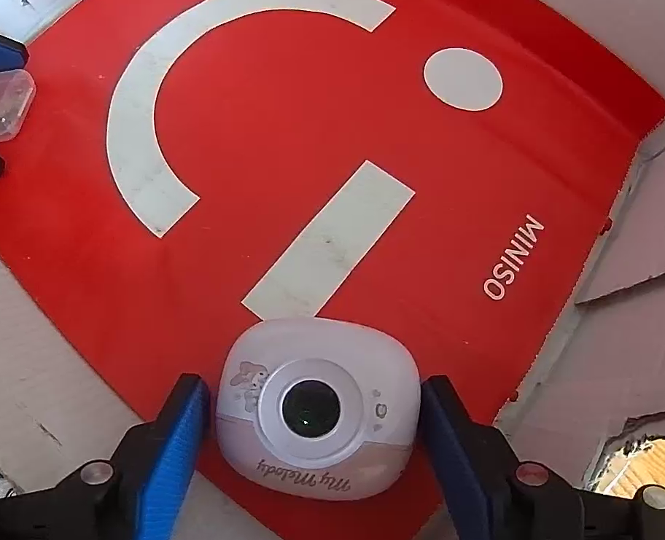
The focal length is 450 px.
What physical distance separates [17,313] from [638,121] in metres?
0.27

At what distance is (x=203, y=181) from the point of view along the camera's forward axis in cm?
14.6

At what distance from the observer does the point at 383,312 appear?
0.459 feet

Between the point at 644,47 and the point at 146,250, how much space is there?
22.3 centimetres

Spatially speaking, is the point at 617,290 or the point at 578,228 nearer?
the point at 617,290

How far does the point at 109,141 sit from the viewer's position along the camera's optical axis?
147 millimetres

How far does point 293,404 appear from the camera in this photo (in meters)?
0.10

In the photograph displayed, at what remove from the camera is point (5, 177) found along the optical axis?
0.14 m

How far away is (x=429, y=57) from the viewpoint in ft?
0.55

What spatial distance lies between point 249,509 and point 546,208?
147mm

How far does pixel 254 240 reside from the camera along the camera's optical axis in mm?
142

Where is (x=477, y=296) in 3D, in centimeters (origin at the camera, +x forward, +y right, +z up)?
(14.5, 4.8, -0.9)

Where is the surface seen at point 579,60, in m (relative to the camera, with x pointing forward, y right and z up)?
(0.168, 0.114, 0.095)

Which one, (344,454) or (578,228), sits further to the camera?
(578,228)

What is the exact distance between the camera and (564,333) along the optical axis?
0.14m

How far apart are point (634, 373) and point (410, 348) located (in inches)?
2.72

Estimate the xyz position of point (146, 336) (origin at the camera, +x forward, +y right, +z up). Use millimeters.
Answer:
(132, -58, -21)

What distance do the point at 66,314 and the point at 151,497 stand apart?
0.09 meters

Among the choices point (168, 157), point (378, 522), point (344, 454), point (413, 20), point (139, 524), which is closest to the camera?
point (139, 524)

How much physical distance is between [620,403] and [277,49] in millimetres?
167

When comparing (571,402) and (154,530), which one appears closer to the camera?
(154,530)

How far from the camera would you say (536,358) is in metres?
0.14

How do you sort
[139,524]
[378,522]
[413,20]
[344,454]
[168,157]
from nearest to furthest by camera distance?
1. [139,524]
2. [344,454]
3. [378,522]
4. [168,157]
5. [413,20]
